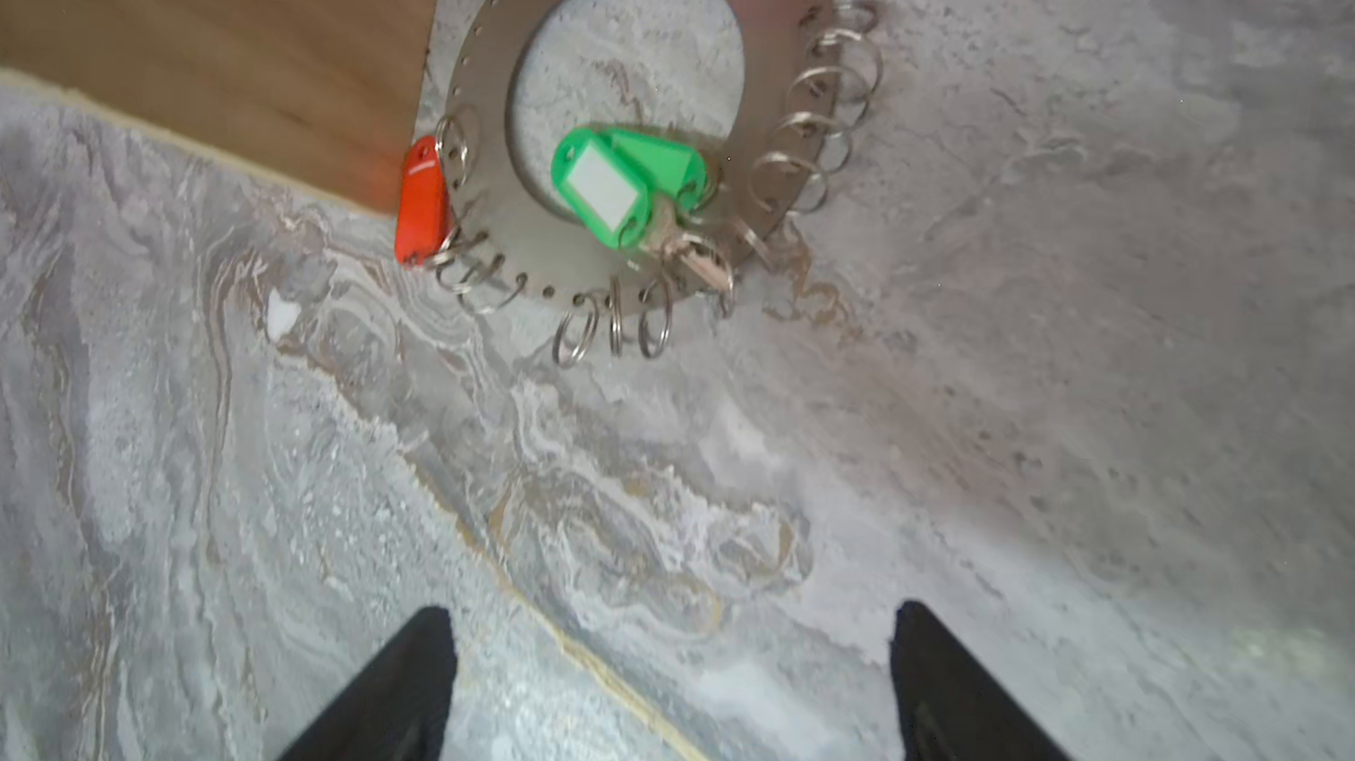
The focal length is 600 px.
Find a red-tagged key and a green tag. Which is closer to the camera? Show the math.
Red-tagged key: pixel (424, 205), depth ≈ 22.3 cm
Green tag: pixel (603, 186), depth ≈ 19.2 cm
Depths: 19.2 < 22.3
Closer: green tag
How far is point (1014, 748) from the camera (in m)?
0.06
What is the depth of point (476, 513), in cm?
19.7
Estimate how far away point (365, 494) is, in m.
0.22
